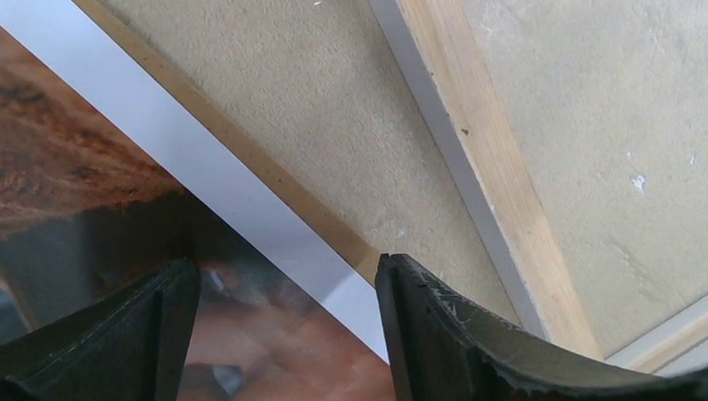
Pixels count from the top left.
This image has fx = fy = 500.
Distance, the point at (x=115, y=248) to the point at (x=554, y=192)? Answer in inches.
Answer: 5.7 inches
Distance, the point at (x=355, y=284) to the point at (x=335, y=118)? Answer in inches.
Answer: 2.2 inches
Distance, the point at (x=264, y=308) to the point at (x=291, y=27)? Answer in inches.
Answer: 3.4 inches
